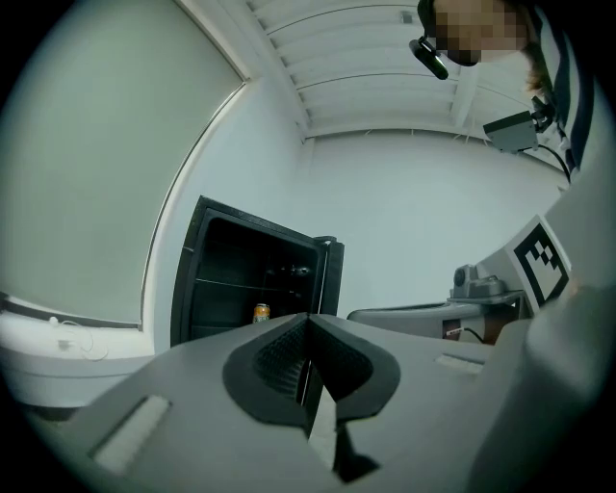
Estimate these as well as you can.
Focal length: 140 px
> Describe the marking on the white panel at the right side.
A black-and-white square-block pattern
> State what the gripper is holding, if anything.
Nothing that can be seen
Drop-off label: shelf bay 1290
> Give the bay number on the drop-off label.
1290
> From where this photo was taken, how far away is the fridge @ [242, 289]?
22.2 inches
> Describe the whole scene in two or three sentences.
A gripper points toward an open, dark fridge-like cabinet with an orange can in it, set against a white wall. A large pale panel is on the left, and a grey device and a black-and-white marker are on the right. Part of a person with a blurred face is visible at the top right, under a white ribbed ceiling.
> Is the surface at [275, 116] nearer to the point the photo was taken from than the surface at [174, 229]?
Nope
